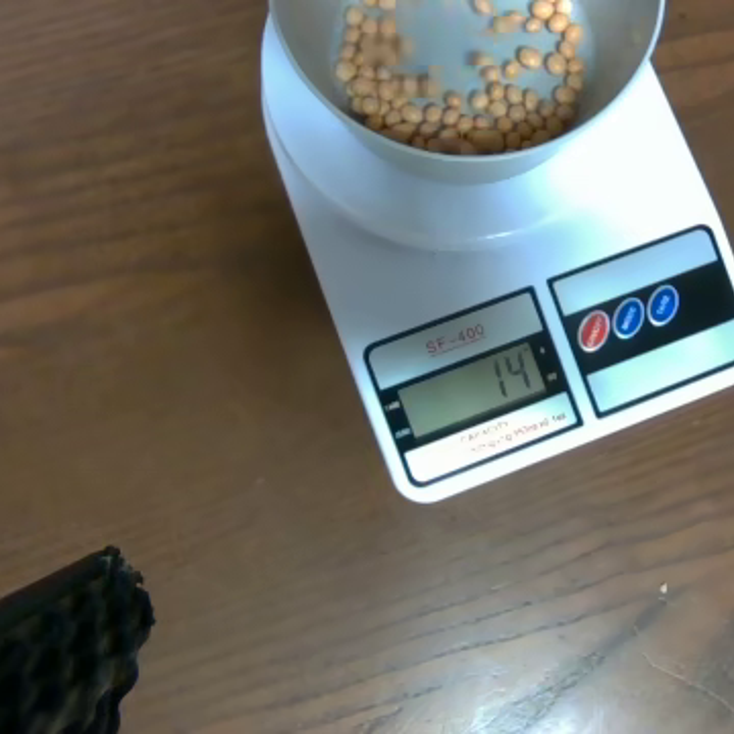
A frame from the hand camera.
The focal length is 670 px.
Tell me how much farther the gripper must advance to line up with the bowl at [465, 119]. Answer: 17 cm
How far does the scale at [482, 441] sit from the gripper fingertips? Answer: 15 cm
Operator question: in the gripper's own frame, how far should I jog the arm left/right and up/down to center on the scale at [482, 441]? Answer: 1 cm right / 6 cm down
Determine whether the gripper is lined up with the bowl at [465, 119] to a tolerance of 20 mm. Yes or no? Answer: No
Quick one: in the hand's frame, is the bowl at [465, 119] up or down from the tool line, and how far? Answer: 5 cm up
